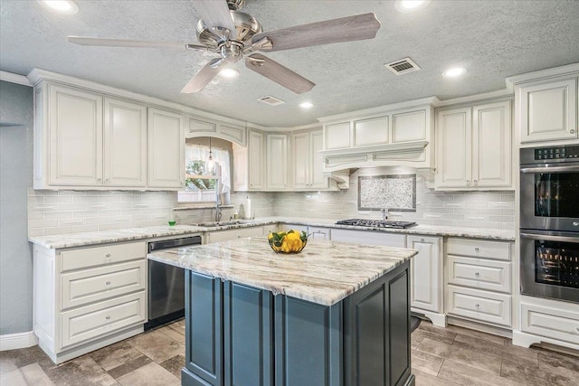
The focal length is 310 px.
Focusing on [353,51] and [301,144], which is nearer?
[353,51]

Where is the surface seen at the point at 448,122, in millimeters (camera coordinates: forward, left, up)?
(3648, -1893, 841)

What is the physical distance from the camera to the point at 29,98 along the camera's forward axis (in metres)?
2.92

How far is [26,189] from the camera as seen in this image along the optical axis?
2.91m

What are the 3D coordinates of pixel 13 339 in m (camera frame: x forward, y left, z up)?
(2.82, 2.54, -1.35)

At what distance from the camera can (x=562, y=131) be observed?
267cm

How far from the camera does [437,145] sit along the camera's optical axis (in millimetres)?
3697

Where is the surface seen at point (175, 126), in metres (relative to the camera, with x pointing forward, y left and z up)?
(3.79, 1.42, 0.83)

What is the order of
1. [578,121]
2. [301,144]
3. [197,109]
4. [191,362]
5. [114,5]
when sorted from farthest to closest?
1. [301,144]
2. [197,109]
3. [578,121]
4. [191,362]
5. [114,5]

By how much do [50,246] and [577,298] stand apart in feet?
14.5

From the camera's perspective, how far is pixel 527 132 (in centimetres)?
282

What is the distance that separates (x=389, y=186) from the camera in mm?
4312

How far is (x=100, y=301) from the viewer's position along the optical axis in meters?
2.81

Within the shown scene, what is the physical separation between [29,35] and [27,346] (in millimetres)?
2704

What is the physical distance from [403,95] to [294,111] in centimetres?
139

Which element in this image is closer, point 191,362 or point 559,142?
point 191,362

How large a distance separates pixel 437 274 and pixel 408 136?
163 centimetres

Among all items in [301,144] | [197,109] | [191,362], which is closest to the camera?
[191,362]

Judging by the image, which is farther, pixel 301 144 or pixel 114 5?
pixel 301 144

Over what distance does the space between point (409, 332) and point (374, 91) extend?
2.39 m

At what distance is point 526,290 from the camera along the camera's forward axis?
2.82 metres

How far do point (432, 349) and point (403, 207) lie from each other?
1875 millimetres

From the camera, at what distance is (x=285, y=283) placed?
1.43 m
